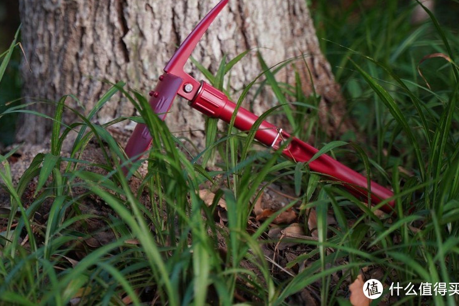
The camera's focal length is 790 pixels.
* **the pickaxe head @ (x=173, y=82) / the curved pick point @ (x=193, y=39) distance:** 6 centimeters
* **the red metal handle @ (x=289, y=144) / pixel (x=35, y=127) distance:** 45 centimeters
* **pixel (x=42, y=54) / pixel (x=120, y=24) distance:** 15 centimeters
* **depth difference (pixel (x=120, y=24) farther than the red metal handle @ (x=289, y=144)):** 20 centimeters
